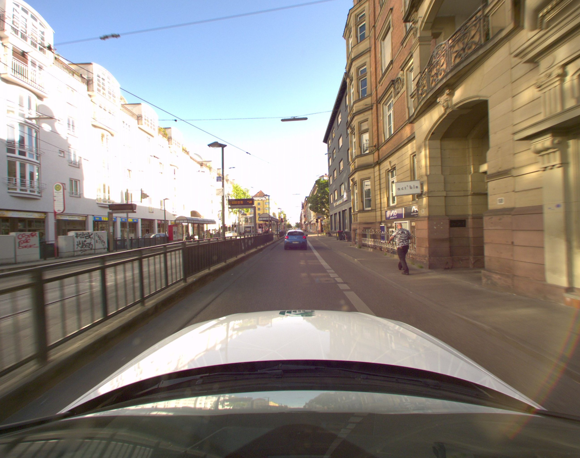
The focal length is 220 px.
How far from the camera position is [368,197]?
1512 centimetres

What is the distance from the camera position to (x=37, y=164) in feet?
55.2

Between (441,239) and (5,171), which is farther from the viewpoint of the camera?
(5,171)

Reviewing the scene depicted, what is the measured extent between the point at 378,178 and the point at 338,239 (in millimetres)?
10413

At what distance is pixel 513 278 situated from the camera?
463 cm

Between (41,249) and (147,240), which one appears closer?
(41,249)

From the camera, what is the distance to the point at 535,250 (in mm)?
4205

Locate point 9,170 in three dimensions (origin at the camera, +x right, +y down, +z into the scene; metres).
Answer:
(-20.09, -3.95, 15.30)

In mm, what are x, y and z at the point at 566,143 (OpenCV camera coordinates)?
(4714, -1450, 3761)

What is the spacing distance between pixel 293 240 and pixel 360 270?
7.77 metres

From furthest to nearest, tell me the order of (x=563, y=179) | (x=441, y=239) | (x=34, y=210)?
(x=34, y=210) → (x=441, y=239) → (x=563, y=179)

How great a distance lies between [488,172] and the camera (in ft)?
17.1

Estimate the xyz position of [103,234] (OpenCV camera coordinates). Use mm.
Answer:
(-12182, 407, 13831)

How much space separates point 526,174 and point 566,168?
613mm

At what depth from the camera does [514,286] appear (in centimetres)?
458

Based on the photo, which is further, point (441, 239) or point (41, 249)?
point (41, 249)

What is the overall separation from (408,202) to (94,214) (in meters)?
27.7

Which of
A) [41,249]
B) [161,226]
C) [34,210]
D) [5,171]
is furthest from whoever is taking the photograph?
[161,226]

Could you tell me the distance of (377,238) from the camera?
42.8ft

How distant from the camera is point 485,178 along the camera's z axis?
5.29 metres

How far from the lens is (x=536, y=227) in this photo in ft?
13.7

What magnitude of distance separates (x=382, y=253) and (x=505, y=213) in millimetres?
6891

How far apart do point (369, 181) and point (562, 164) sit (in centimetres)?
1124
